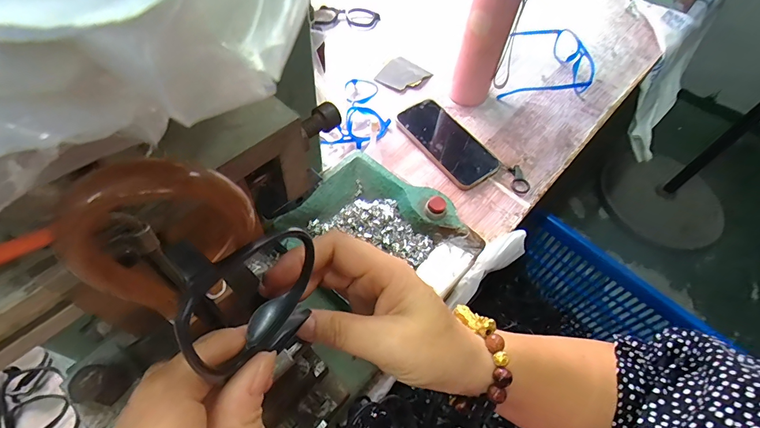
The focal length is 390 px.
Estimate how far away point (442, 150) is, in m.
0.56
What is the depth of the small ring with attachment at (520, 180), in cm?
54.4
